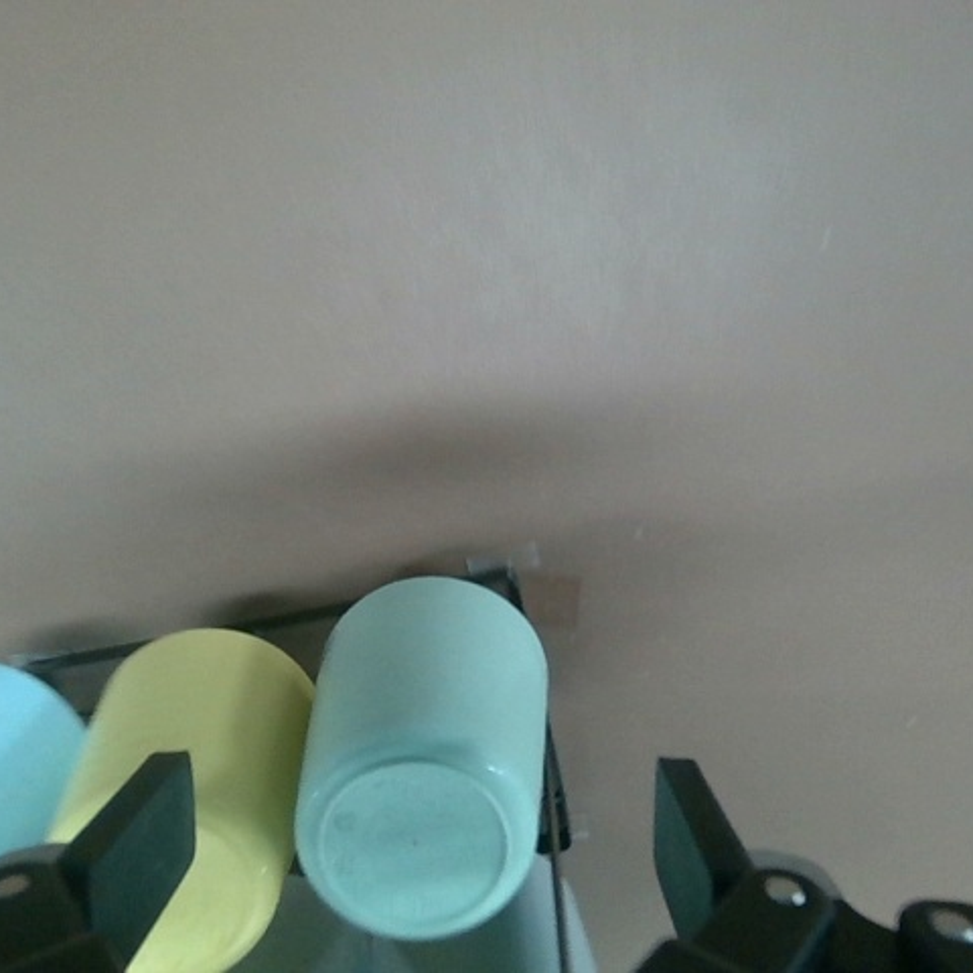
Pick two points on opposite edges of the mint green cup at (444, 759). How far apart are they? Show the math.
Real span ≈ 6.2 cm
Endpoints: (306, 748), (542, 768)
Apparent span = √((542 - 306)² + (768 - 748)²) = 237 px
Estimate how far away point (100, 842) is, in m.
0.117
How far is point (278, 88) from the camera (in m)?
0.301
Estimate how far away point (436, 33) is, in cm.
29.6
